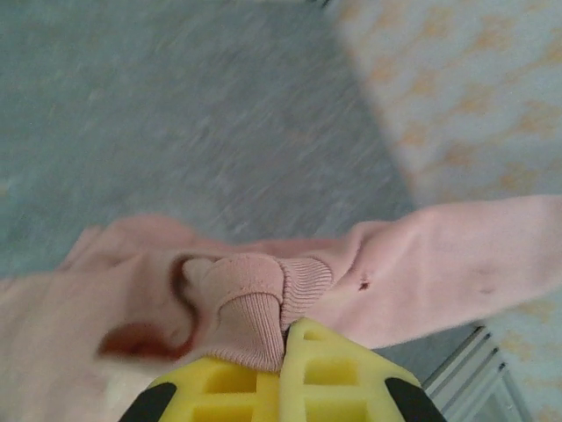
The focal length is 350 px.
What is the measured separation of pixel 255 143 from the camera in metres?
0.51

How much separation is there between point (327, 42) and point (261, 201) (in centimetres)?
37.4

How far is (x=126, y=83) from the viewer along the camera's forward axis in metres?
0.44

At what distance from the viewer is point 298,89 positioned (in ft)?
1.93

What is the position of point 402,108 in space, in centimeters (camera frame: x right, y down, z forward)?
(23.9, -19.6, 65.4)

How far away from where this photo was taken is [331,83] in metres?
0.63

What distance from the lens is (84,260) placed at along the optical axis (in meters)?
0.35

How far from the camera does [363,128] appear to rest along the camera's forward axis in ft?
2.10

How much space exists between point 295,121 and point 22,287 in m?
0.42

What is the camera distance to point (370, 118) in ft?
2.16

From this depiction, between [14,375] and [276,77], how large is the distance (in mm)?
508

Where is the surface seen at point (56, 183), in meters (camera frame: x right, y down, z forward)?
(-0.240, -0.031, 0.373)

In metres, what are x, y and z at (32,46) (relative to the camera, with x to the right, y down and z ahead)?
(-0.286, -0.194, 0.401)

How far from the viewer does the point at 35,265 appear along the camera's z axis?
34.4 cm

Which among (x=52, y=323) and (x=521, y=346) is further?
(x=521, y=346)

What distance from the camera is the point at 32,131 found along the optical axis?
14.80 inches

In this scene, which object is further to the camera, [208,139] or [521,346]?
[521,346]

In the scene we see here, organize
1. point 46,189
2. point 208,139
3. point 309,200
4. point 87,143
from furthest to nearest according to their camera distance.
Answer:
point 309,200
point 208,139
point 87,143
point 46,189

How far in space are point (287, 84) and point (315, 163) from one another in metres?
0.14

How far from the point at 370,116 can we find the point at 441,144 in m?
0.14

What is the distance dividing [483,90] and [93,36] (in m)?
0.57

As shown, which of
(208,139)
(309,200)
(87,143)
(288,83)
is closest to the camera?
(87,143)

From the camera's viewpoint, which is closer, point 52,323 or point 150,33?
point 52,323
